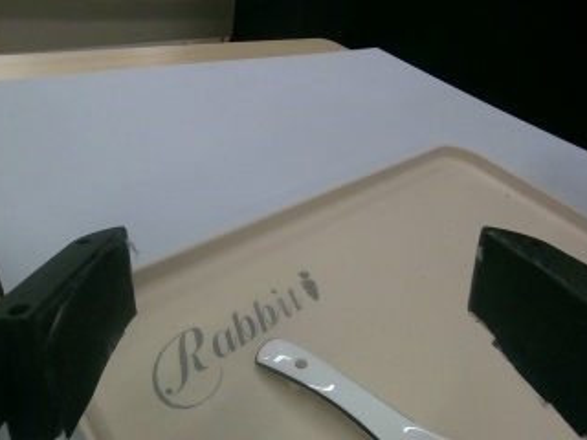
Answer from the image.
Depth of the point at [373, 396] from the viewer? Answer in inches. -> 6.6 inches
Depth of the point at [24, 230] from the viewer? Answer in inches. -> 7.7 inches
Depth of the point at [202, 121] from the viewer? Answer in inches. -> 12.7 inches
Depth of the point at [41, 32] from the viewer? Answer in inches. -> 45.4 inches
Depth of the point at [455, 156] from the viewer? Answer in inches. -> 15.1 inches
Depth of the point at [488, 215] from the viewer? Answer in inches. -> 12.9 inches
